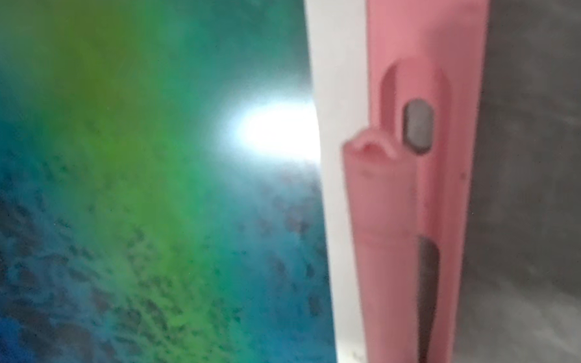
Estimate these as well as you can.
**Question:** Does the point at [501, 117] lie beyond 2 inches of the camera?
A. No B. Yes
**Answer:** B.

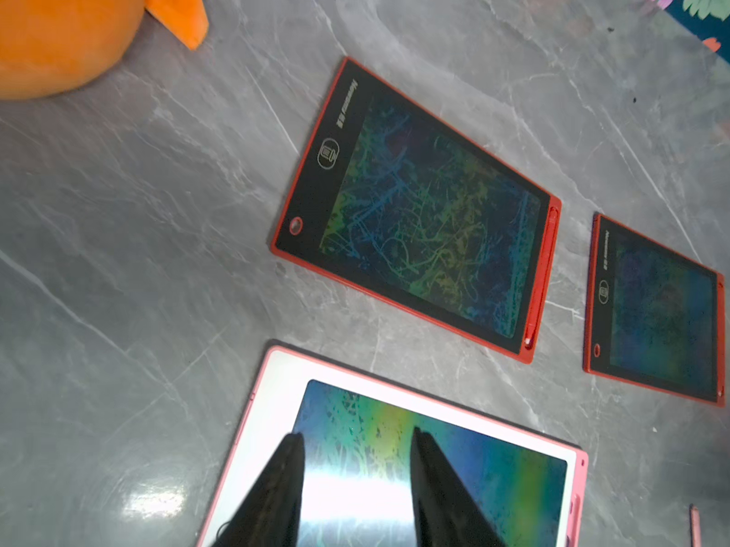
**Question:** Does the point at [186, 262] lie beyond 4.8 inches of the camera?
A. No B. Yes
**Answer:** B.

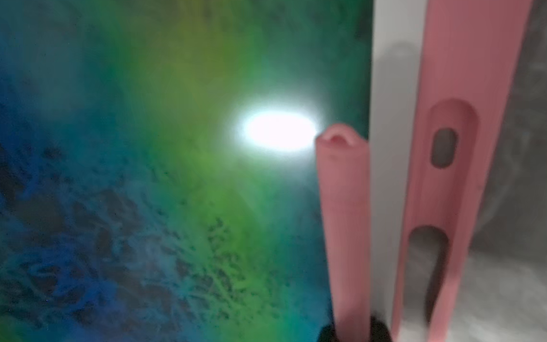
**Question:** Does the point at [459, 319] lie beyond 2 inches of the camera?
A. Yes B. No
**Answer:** A.

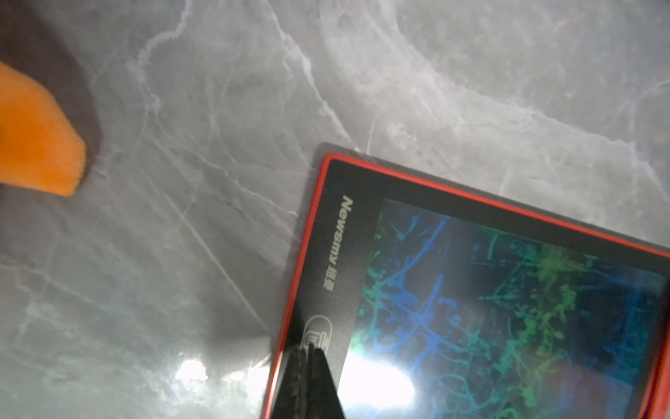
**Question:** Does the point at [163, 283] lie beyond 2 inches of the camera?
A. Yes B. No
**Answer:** A.

